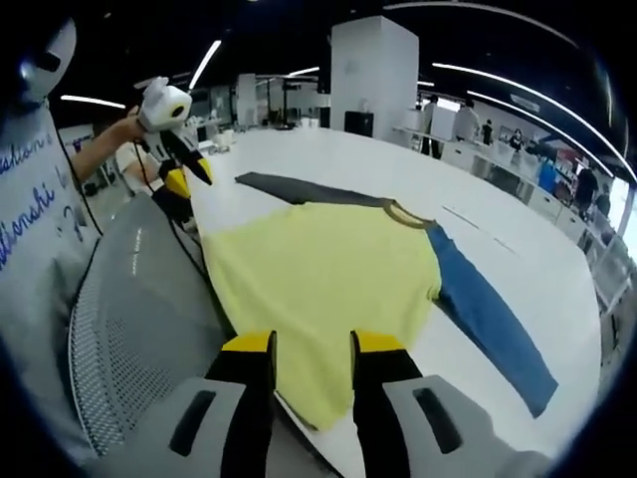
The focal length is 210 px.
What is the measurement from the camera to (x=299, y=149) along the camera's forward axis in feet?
3.06

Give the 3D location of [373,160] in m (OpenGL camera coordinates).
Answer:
(0.247, 0.332, -0.815)

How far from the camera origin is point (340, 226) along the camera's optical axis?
41.6cm

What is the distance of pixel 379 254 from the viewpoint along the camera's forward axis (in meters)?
0.35

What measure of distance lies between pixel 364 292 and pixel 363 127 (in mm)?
2853

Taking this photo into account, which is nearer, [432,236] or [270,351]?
[270,351]

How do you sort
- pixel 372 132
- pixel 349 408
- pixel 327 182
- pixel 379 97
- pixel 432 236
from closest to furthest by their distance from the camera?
1. pixel 349 408
2. pixel 432 236
3. pixel 327 182
4. pixel 379 97
5. pixel 372 132

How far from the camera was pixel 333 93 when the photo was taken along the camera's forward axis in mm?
2854

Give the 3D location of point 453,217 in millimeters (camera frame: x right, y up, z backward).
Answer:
(364, 59, -465)

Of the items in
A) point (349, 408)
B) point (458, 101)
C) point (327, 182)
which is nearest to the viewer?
point (349, 408)

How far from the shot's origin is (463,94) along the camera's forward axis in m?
3.79

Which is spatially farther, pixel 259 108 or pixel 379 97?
pixel 259 108

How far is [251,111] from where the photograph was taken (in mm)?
4870

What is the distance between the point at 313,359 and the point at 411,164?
884mm

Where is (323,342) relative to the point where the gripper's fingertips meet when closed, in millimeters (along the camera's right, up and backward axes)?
(0, -62, -96)

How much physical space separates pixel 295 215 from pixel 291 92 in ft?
19.58

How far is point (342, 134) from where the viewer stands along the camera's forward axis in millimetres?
1341

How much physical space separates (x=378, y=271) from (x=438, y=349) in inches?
6.00

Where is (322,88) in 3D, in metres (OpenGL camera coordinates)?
(0.147, 2.669, -3.006)

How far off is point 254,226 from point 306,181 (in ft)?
0.83

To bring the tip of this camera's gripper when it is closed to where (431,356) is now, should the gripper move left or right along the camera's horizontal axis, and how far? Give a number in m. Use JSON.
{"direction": "right", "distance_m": 0.131}

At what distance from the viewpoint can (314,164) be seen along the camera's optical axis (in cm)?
73.8

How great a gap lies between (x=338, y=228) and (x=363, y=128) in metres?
2.70

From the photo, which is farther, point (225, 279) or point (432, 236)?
point (432, 236)

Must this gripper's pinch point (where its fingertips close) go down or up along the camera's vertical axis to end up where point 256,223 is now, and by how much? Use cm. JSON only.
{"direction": "up", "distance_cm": 8.9}

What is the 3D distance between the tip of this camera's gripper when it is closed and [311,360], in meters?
0.11

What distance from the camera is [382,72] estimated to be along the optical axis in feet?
6.82
